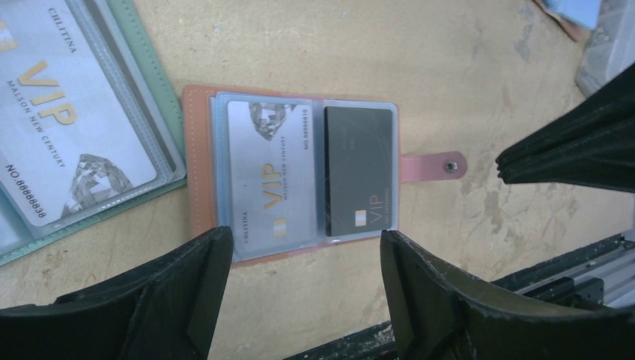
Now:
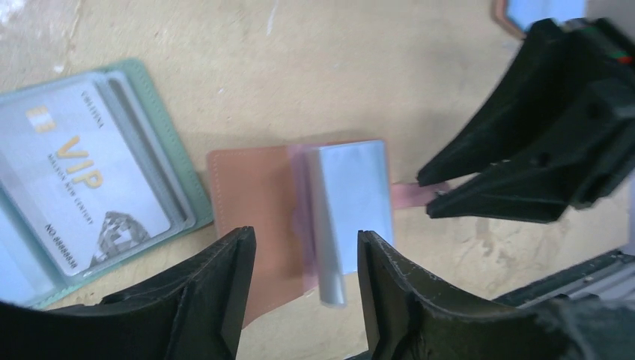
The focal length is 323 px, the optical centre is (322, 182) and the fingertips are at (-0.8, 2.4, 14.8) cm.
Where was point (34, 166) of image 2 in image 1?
out of view
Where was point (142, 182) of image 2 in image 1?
[124, 122]
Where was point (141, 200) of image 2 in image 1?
[123, 143]
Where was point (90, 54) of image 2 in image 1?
out of view
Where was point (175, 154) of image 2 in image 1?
[162, 95]
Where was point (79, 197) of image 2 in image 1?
[47, 134]
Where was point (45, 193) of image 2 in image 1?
[5, 127]
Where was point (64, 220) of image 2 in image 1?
[29, 160]
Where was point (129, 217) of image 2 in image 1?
[108, 162]
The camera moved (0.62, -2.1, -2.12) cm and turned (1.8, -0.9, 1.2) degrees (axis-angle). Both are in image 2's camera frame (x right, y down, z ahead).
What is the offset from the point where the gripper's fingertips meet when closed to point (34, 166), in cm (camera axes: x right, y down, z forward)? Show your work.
Same point in image 1: out of view, so can't triangulate
Depth ≈ 15.1 cm
Right of the camera ≈ -13.7 cm
Down from the camera ≈ -0.8 cm
From the fingertips = (right, down, depth) − fingertips = (-13.7, -0.8, 15.1) − (-0.8, 2.4, 14.8) = (-12.9, -3.2, 0.3) cm
If I closed now, would that point be between the fingertips? no
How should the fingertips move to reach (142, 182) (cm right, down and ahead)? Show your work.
Same point in image 1: (124, 122)
Lens distortion: small
Corrected for the turn = (124, 122) rotated by (-1.8, 0.9, -1.2) degrees = (131, 137)
Disparity in y = 137 − 182 = -45 px
Pixels from centre = 137 − 182 = -45 px
Depth = (focal length × move down − pixels from centre × move ahead) ÷ disparity = (323 × (-2.1) − (-45) × (-2.12)) ÷ (-45) = (-678.3 − 95.4) ÷ (-45) = -773.7 ÷ (-45) = 17.2 cm
Right of the camera = (x − centre x) × depth ÷ focal length = (142 − 322) × 17.2 ÷ 323 = -9.6 cm
Down from the camera = (y − centre y) × depth ÷ focal length = (182 − 182) × 17.2 ÷ 323 = 0.0 cm
From the fingertips = (right, down, depth) − fingertips = (-9.6, 0.0, 17.2) − (-0.8, 2.4, 14.8) = (-8.8, -2.4, 2.4) cm
If I closed now, would that point be between the fingertips? no
